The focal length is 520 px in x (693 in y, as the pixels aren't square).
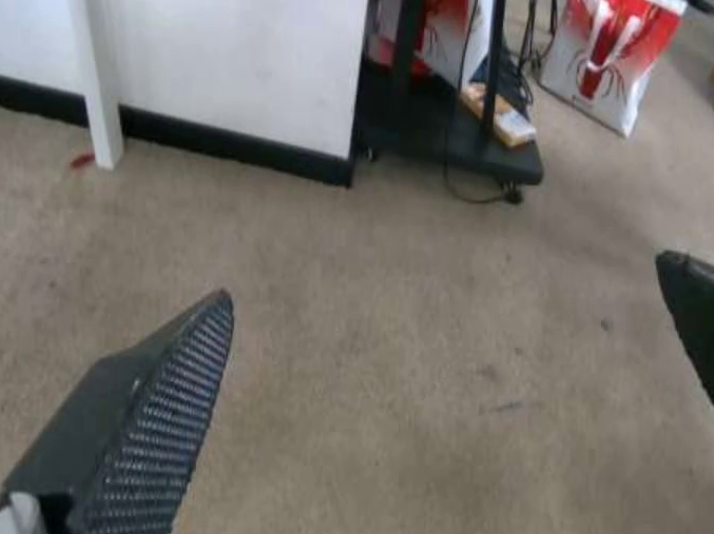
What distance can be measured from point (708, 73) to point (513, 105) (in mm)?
1290

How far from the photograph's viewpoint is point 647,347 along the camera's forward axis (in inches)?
36.05

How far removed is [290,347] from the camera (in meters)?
0.782

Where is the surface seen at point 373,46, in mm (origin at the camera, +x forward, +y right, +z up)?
(1205, 43, 392)

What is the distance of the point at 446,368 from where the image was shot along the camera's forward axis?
808 millimetres

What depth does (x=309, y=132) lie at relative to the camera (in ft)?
3.249

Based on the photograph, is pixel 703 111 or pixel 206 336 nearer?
pixel 206 336

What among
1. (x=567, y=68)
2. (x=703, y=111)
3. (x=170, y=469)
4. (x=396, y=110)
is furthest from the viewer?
(x=703, y=111)

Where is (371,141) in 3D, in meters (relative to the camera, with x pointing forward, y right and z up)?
(1.054, 0.033, 0.194)

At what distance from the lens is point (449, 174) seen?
1.132 meters

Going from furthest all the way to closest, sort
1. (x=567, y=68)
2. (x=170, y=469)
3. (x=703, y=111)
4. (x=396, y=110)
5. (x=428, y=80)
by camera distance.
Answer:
(x=703, y=111)
(x=567, y=68)
(x=428, y=80)
(x=396, y=110)
(x=170, y=469)

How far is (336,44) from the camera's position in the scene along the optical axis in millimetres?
898

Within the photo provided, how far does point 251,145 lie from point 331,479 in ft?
1.759

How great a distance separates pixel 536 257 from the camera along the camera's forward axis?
1013mm

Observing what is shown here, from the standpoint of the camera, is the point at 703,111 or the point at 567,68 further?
the point at 703,111

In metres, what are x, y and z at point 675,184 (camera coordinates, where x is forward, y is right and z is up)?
(1.307, 0.863, 0.166)

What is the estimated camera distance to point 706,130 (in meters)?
1.571

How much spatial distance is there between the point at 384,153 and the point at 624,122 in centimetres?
76.5

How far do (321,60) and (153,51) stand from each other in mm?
298

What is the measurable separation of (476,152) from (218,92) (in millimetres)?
523

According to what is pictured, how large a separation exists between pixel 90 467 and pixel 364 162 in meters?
1.042

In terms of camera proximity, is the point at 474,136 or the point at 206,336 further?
the point at 474,136

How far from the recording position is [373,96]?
1.124 metres
